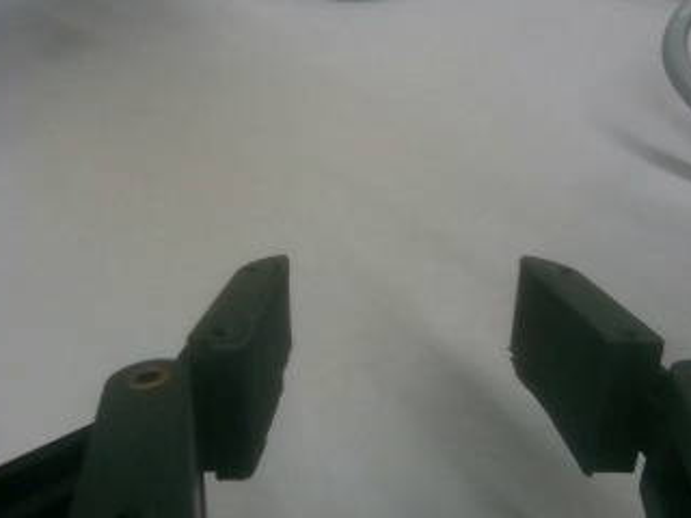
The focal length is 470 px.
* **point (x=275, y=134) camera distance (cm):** 21
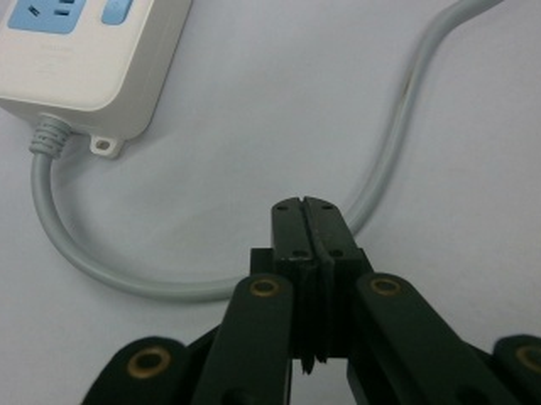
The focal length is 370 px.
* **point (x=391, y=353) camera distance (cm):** 6
